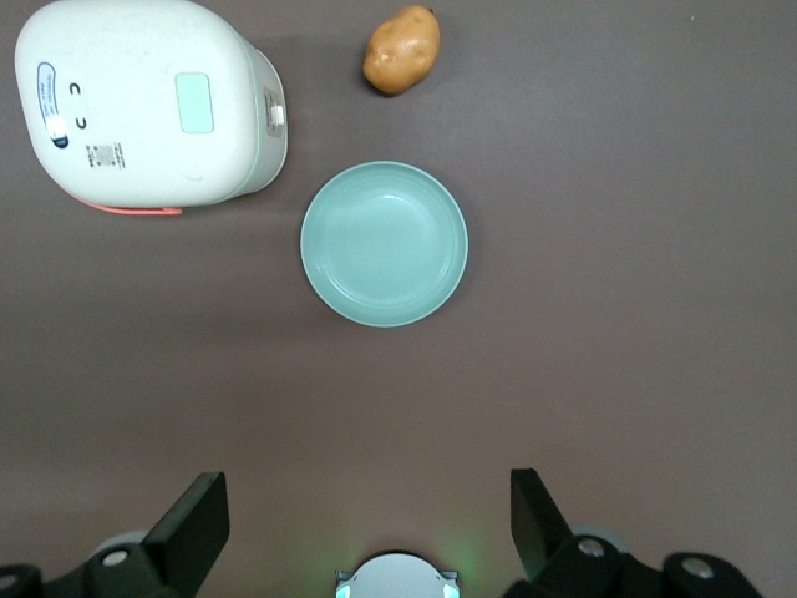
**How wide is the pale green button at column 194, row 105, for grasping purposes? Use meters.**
about 0.026m

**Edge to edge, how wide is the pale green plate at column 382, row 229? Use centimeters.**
about 19.9cm

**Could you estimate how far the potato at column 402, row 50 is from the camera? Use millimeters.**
about 482mm

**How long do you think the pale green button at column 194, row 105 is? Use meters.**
about 0.044m

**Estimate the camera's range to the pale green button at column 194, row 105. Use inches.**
about 14.8in

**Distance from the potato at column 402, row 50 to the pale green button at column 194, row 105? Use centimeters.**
about 21.9cm

